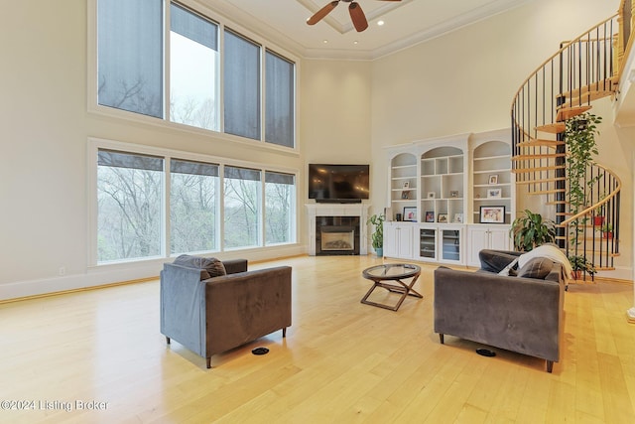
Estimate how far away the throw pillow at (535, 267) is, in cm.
267.4
